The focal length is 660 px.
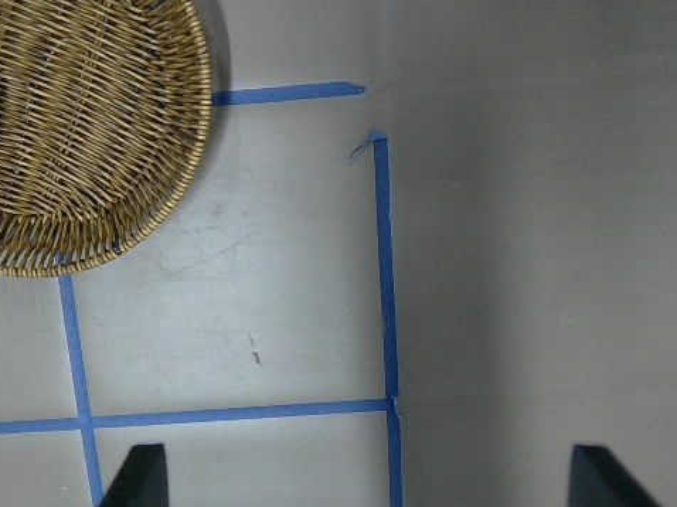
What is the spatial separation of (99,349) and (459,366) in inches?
10.44

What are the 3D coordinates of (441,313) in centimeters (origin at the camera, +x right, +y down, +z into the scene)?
(7.4, 4.4, 48.6)

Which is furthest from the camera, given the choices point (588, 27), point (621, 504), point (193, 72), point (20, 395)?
point (20, 395)

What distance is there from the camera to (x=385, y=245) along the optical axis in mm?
473

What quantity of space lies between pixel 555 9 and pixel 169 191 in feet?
0.926

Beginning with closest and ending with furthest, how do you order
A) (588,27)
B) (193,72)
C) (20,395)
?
1. (193,72)
2. (588,27)
3. (20,395)

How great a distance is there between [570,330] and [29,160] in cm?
40.3

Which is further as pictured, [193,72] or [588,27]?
[588,27]

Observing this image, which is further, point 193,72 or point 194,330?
point 194,330

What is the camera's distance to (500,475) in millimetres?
515

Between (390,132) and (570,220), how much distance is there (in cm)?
14.3

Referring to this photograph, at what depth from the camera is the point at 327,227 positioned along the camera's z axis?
468mm

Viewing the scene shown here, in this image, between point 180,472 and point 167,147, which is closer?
point 167,147

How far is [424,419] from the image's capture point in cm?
50.2

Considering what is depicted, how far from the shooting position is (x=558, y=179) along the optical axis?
0.469 metres

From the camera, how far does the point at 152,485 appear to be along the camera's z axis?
0.132m

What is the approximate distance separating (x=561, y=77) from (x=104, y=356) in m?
0.378

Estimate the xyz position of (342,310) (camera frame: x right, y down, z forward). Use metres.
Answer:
(0.002, 0.042, 0.481)

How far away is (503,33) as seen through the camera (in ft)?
1.460

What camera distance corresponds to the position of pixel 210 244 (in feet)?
1.530

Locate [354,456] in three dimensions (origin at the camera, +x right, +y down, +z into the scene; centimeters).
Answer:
(1.2, 15.4, 50.4)

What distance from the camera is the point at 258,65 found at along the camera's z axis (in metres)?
0.443

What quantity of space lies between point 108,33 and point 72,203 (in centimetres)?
11.7
